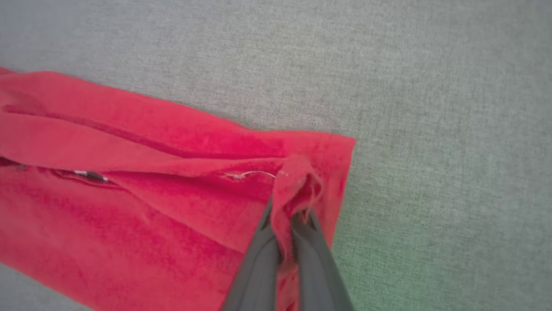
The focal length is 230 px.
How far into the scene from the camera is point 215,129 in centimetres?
14.0

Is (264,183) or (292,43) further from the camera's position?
(292,43)

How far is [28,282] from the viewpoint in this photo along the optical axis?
159 millimetres

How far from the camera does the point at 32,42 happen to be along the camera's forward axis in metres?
0.208

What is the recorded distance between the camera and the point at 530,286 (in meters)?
0.106

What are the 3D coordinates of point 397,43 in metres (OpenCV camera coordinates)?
(0.080, -0.074, 0.149)

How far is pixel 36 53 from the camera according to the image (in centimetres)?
20.2

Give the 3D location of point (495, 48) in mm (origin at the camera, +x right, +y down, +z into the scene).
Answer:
(141, -69, 140)

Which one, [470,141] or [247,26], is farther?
[247,26]

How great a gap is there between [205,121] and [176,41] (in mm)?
80

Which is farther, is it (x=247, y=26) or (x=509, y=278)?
(x=247, y=26)

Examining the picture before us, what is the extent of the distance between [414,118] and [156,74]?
17.6cm

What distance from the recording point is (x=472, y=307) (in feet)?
0.356

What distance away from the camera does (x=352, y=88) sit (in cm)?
14.5

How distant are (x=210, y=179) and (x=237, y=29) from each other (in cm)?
11.2

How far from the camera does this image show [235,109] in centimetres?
15.3

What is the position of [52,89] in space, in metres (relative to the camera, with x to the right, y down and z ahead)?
(-0.163, -0.048, 0.169)

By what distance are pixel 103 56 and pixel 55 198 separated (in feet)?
0.366

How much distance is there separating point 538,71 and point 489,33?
38 millimetres

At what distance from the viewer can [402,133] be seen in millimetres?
133

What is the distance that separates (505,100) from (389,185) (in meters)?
0.088
